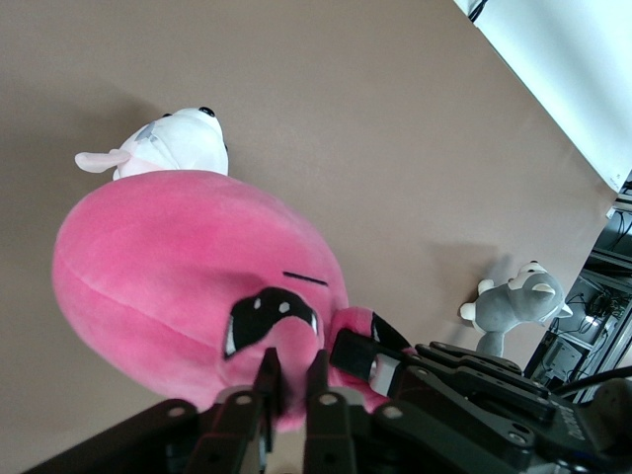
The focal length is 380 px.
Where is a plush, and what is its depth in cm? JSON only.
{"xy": [188, 272], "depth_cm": 19.1}
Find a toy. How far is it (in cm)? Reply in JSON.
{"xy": [531, 298], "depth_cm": 78.7}
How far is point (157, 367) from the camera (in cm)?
18.2
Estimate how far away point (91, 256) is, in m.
0.19
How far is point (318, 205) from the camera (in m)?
0.62
